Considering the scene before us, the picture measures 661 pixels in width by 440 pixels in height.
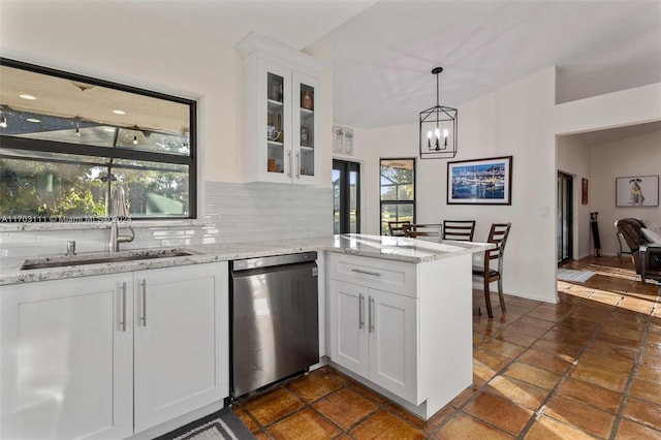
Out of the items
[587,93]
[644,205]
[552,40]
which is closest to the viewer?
[552,40]

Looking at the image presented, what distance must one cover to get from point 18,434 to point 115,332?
1.48 feet

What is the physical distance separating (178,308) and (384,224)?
408 centimetres

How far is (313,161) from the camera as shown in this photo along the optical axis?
104 inches

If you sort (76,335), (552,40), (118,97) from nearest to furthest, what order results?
1. (76,335)
2. (118,97)
3. (552,40)

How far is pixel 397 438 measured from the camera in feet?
5.18

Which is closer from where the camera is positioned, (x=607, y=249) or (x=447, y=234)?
(x=447, y=234)

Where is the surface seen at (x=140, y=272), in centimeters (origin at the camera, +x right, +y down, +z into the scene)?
(-89, 24, 150)

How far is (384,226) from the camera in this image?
532cm

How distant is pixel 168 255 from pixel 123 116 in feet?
3.19

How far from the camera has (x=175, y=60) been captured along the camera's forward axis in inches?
85.4

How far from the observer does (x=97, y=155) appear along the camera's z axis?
1.98m

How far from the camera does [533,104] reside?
400cm

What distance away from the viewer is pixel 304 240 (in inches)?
102

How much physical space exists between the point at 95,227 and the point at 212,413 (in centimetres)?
126

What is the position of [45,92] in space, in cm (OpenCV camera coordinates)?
(-163, -73, 184)

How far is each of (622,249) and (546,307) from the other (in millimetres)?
5428

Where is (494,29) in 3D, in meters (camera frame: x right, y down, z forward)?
(1.52, -1.77, 2.98)

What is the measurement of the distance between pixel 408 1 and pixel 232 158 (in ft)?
5.90

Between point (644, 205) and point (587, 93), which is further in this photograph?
point (644, 205)

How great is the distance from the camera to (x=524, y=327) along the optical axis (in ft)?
10.00

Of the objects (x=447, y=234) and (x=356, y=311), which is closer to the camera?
(x=356, y=311)

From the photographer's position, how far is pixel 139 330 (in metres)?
1.50
